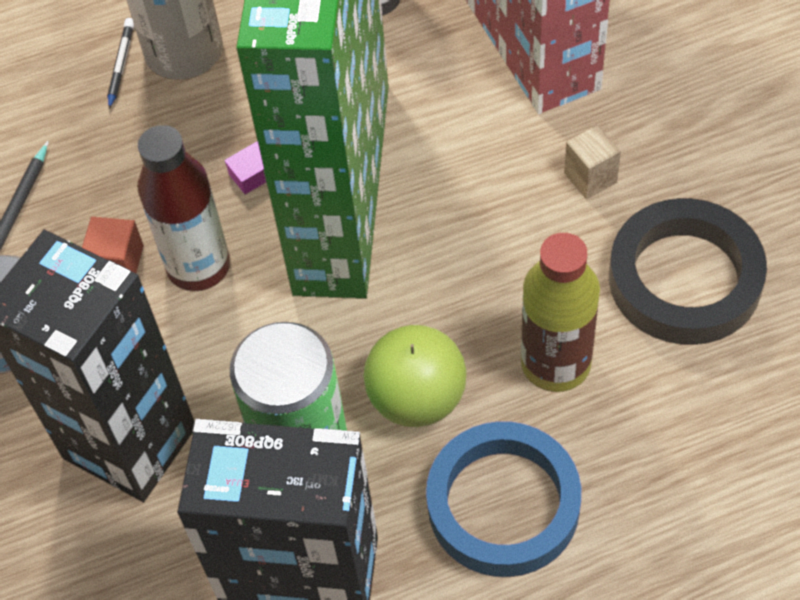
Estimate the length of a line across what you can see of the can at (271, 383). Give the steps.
Real size ≈ 6.4 cm
Edges: (234, 391), (335, 371)
Size in the image = √((335 − 234)² + (391 − 371)²) = 103 px
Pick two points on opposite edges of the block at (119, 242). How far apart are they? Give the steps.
Real size ≈ 4.4 cm
Edges: (86, 232), (142, 249)
Size in the image = √((142 − 86)² + (249 − 232)²) = 59 px
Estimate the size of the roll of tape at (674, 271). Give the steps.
Real size ≈ 11.1 cm
Edges: (609, 271), (766, 271)
Size in the image = 766 − 609 = 157 px
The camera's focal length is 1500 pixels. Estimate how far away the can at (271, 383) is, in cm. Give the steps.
Depth = focal length × real size ÷ size in the image = 1500 × 6.4 ÷ 103 = 93.2 cm
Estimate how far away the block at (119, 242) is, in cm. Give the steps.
Depth = focal length × real size ÷ size in the image = 1500 × 4.4 ÷ 59 = 111.9 cm
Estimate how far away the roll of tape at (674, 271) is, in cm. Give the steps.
Depth = focal length × real size ÷ size in the image = 1500 × 11.1 ÷ 157 = 106.1 cm
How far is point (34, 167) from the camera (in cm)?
117.4
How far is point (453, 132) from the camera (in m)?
1.181
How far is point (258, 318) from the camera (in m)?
1.103
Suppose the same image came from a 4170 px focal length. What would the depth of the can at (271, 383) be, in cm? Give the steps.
Depth = focal length × real size ÷ size in the image = 4170 × 6.4 ÷ 103 = 259.1 cm
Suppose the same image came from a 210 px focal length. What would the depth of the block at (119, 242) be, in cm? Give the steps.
Depth = focal length × real size ÷ size in the image = 210 × 4.4 ÷ 59 = 15.7 cm
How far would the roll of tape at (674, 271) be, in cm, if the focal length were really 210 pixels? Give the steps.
Depth = focal length × real size ÷ size in the image = 210 × 11.1 ÷ 157 = 14.8 cm
